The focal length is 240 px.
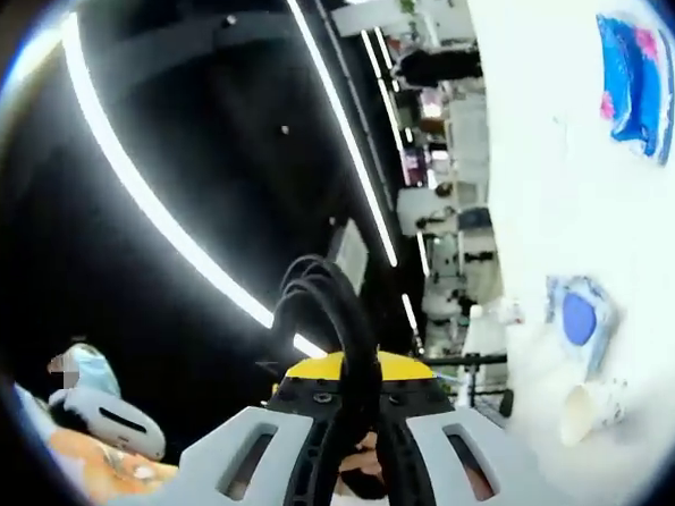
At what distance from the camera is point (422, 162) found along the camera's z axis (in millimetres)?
3447

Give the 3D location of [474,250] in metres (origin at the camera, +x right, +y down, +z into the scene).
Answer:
(2.465, -0.039, 3.843)

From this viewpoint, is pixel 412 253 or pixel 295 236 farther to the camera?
pixel 412 253

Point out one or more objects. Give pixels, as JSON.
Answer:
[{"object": "paper cup", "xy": [591, 410]}, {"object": "black cable", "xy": [336, 310]}]

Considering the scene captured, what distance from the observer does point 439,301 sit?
4971mm

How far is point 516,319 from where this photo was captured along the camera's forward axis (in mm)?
354

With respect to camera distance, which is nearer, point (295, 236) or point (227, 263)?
point (227, 263)

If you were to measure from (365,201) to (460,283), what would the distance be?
262.2cm

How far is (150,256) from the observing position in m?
1.55

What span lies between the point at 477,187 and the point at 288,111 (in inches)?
97.80

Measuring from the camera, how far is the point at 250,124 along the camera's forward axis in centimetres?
222.9

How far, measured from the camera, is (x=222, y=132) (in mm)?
1969

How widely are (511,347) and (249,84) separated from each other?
3132 mm

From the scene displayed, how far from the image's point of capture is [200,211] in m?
1.87

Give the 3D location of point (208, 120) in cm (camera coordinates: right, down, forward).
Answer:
(-126.1, -123.8, 180.3)

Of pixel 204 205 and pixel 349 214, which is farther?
pixel 349 214

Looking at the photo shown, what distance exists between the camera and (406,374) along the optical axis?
0.08 m

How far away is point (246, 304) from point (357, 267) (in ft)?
7.80
